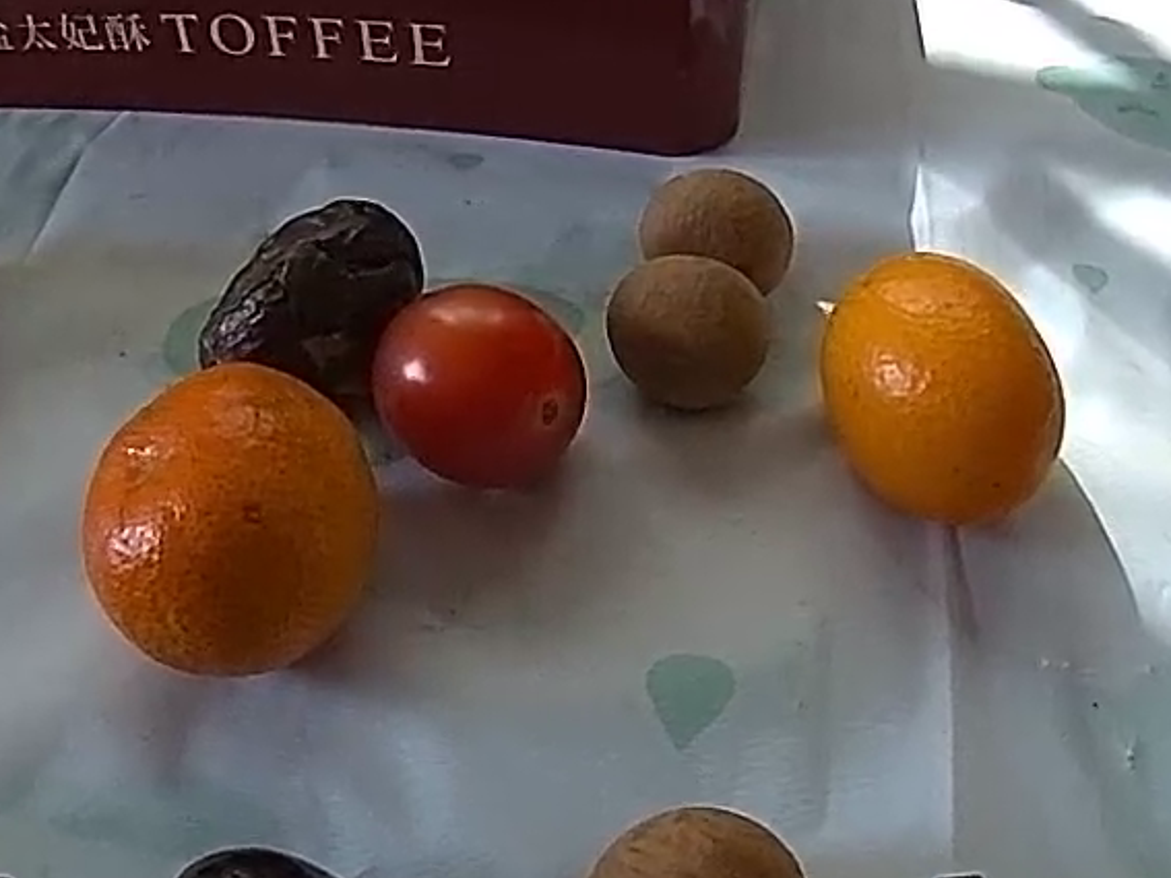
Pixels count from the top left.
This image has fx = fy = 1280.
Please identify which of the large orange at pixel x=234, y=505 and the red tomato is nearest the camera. the large orange
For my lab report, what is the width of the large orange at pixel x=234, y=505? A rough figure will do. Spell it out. thirty-nine millimetres
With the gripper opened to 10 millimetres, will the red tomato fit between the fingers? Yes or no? no
